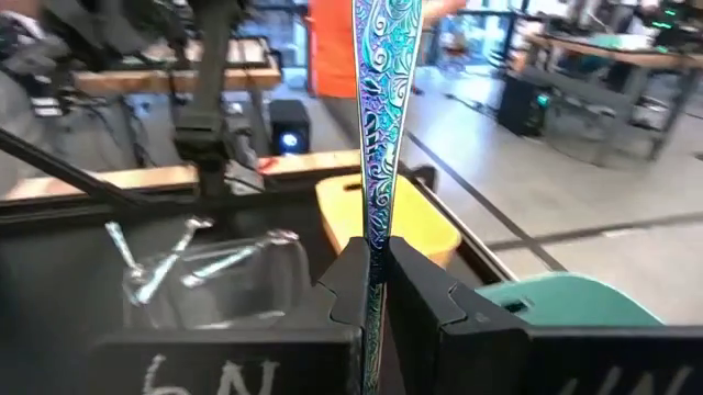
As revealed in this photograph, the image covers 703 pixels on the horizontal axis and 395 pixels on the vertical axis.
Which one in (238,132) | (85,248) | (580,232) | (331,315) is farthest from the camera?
(580,232)

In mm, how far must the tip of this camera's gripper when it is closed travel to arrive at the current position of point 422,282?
35

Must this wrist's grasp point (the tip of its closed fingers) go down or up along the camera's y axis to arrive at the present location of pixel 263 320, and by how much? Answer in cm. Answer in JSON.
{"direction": "down", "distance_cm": 13.0}

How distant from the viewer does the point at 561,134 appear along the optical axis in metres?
3.369

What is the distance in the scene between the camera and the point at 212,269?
1.612 ft

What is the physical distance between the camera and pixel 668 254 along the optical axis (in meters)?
1.896

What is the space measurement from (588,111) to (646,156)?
23.98 inches

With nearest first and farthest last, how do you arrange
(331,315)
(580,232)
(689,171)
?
(331,315) → (580,232) → (689,171)

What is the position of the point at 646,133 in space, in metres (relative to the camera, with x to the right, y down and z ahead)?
(2.481, -0.515, 2.948)

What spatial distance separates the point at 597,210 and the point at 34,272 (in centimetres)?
268.9

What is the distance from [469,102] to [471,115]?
417mm

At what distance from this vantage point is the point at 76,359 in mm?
371

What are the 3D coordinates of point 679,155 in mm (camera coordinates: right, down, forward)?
(2814, -338, 3011)

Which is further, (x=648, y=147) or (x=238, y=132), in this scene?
(x=648, y=147)

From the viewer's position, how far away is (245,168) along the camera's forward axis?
0.687m

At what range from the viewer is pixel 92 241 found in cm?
53.3

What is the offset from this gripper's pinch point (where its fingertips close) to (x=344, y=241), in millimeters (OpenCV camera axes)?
(-17, 44, 368)

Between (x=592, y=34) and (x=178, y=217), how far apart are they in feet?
12.295

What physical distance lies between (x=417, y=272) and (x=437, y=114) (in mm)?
4005

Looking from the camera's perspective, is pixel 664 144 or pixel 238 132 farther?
pixel 664 144

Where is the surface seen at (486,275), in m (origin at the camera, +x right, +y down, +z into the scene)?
(0.192, 0.113, 0.499)

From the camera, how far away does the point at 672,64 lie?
8.005ft

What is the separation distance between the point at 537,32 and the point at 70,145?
4.273m

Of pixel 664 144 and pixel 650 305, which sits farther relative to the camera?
pixel 664 144

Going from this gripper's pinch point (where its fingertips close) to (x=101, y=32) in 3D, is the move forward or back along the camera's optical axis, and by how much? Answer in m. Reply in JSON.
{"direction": "forward", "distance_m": 0.179}

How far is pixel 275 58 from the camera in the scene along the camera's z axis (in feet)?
5.630

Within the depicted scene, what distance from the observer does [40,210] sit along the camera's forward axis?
0.579 metres
